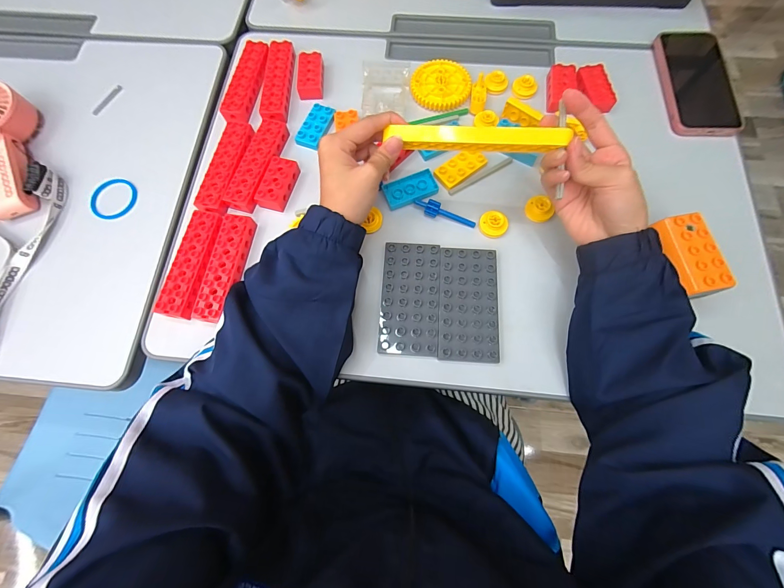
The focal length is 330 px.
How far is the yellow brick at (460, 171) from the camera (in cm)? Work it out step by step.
Edge pixels: (440, 183), (483, 153)
True span: about 6.4 cm
Span in the image = sqrt((483 - 440)^2 + (183 - 153)^2) = 52 px
Distance from the camera = focal length * true span / span in the image = 330 * 6.4 / 52 = 40.6 cm
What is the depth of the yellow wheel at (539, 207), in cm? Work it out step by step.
Edge pixels: (524, 210), (554, 210)
True span: about 3.6 cm
Span in the image = 554 - 524 = 30 px
Distance from the camera = focal length * true span / span in the image = 330 * 3.6 / 30 = 39.6 cm
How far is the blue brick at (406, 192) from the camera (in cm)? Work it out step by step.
Edge pixels: (385, 198), (435, 180)
True span: about 6.6 cm
Span in the image = sqrt((435 - 385)^2 + (198 - 180)^2) = 53 px
Distance from the camera = focal length * true span / span in the image = 330 * 6.6 / 53 = 41.1 cm
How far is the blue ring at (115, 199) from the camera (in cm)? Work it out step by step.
Edge pixels: (89, 199), (137, 199)
True span: about 6.0 cm
Span in the image = 137 - 89 = 48 px
Distance from the camera = focal length * true span / span in the image = 330 * 6.0 / 48 = 41.2 cm
